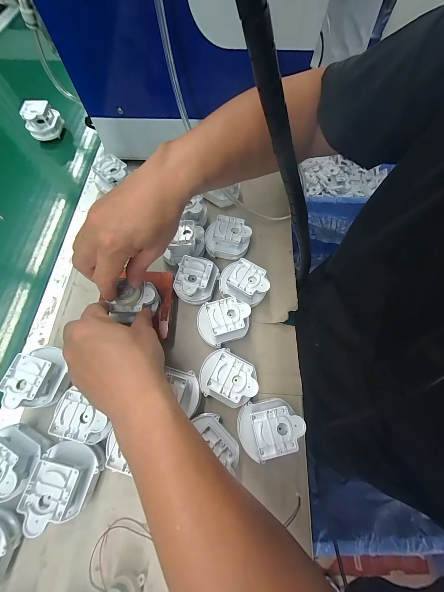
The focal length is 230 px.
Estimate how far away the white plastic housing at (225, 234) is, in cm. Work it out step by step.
Endpoints: (204, 234), (252, 234)
Real size ≈ 7.5 cm
Size in pixels = 252 − 204 = 48 px
Distance = focal length × real size ÷ size in pixels = 230 × 7.5 ÷ 48 = 35.9 cm
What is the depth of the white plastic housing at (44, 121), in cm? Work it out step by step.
Endpoints: (23, 121), (64, 121)
Real size ≈ 8.0 cm
Size in pixels = 64 − 23 = 41 px
Distance = focal length × real size ÷ size in pixels = 230 × 8.0 ÷ 41 = 44.9 cm
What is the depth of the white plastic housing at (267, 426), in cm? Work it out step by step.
Endpoints: (237, 429), (306, 429)
Real size ≈ 8.2 cm
Size in pixels = 306 − 237 = 69 px
Distance = focal length × real size ÷ size in pixels = 230 × 8.2 ÷ 69 = 27.3 cm
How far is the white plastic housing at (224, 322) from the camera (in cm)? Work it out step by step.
Endpoints: (196, 322), (249, 322)
Real size ≈ 7.4 cm
Size in pixels = 249 − 196 = 53 px
Distance = focal length × real size ÷ size in pixels = 230 × 7.4 ÷ 53 = 32.1 cm
